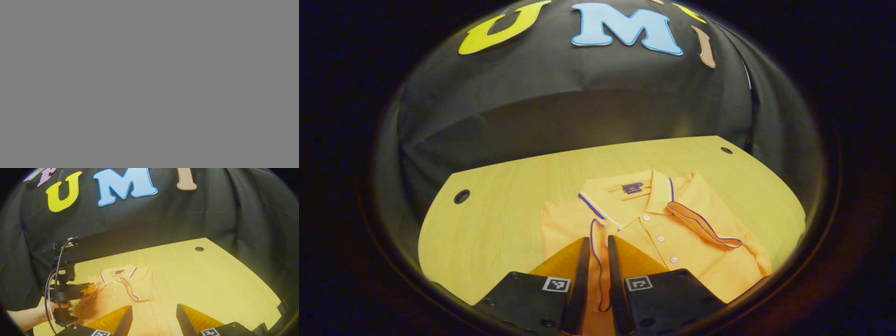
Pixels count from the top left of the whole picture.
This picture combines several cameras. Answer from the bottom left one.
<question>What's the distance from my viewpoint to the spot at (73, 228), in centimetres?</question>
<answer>56.0 centimetres</answer>
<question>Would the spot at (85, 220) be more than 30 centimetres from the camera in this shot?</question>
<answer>Yes</answer>
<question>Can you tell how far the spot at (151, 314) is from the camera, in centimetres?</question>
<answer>26.8 centimetres</answer>
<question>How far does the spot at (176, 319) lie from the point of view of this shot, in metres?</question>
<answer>0.244 metres</answer>
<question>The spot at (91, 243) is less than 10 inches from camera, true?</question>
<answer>No</answer>
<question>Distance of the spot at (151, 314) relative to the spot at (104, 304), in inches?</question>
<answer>6.7 inches</answer>
